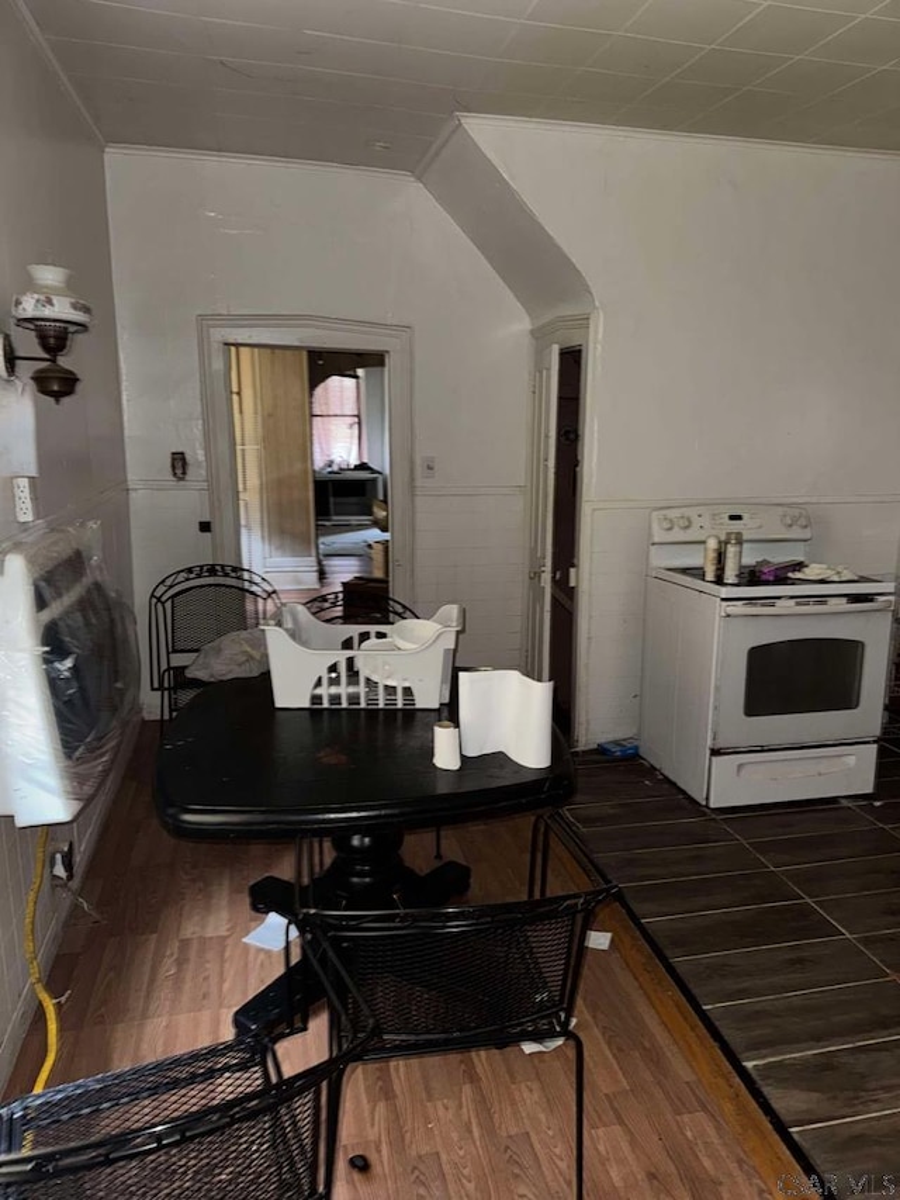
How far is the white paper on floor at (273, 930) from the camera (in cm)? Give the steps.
Edge pixels: (254, 948), (285, 918)
Physical size ≈ 12.7 cm
Size in the image = √((285 − 254)² + (948 − 918)²) = 43 px
Focal length ≈ 800 px
Distance = focal length × physical size / size in the image = 800 × 12.7 / 43 = 236.3 cm
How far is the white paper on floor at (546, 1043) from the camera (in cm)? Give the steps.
Edge pixels: (519, 1047), (577, 1019)
Physical size ≈ 15.4 cm
Size in the image = √((577 − 519)² + (1047 − 1019)²) = 64 px
Distance = focal length × physical size / size in the image = 800 × 15.4 / 64 = 192.5 cm
